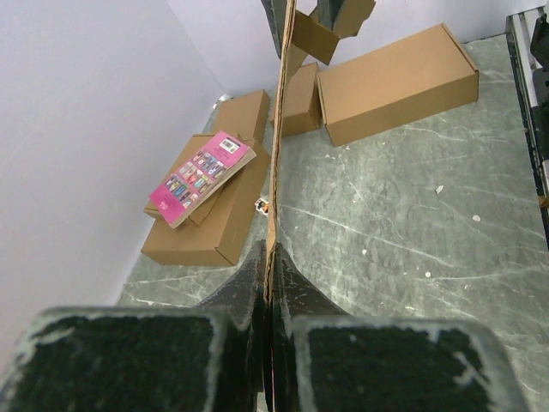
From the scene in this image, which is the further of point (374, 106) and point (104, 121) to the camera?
point (104, 121)

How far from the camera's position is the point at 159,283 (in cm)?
65.4

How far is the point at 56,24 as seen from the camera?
600 mm

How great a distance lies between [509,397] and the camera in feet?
0.105

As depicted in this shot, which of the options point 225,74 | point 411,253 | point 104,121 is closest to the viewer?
point 411,253

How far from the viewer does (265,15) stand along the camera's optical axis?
0.789 meters

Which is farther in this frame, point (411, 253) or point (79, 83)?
point (79, 83)

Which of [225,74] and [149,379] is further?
[225,74]

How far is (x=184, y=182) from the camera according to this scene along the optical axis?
2.088 feet

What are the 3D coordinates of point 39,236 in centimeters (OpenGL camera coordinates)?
(-40.6, -4.9, -57.8)

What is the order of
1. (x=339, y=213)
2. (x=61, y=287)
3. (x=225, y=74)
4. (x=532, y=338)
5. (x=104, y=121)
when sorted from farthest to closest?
1. (x=225, y=74)
2. (x=104, y=121)
3. (x=61, y=287)
4. (x=339, y=213)
5. (x=532, y=338)

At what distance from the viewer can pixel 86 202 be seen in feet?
2.133

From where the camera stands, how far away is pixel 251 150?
60.8 cm

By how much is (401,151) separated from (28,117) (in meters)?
0.641

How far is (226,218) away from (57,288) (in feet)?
1.098

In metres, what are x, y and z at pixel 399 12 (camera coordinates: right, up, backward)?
(0.268, 0.417, -0.709)

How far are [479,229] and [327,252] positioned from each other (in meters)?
0.215

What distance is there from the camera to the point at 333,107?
2.103 feet

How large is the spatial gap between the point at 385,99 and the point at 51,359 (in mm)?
634

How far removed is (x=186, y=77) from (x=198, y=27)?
0.129m

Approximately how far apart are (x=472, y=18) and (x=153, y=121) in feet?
2.380

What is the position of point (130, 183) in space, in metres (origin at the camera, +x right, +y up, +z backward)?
(-0.314, 0.055, -0.735)

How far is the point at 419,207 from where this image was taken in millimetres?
510
